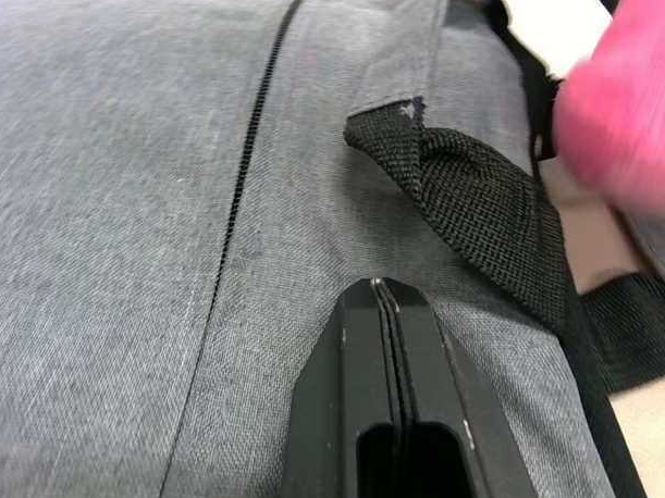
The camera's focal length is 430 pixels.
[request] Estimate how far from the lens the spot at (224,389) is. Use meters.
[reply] About 0.084 metres.
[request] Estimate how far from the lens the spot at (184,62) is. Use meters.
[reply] About 0.129 metres.
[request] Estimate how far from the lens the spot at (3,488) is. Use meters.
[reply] About 0.068 metres.
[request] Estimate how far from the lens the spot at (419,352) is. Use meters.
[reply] About 0.069 metres.
